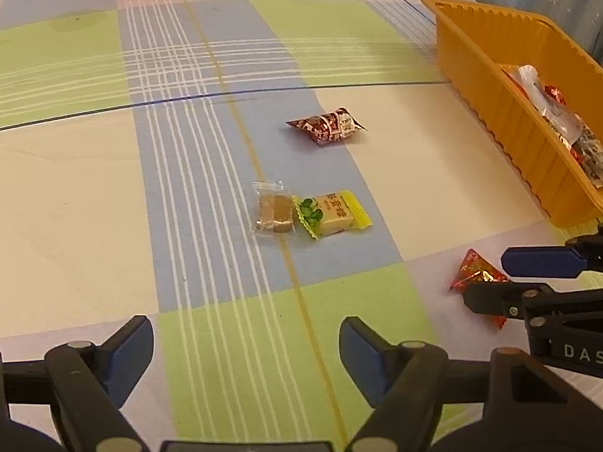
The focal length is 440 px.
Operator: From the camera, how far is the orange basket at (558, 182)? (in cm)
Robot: 26.2 centimetres or so.
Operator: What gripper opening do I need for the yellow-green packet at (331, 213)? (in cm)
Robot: It's about 2.5 centimetres across.
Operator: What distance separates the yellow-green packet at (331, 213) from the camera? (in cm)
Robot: 25.9 centimetres or so.
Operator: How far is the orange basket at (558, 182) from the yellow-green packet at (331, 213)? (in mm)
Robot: That's roughly 180 millimetres.
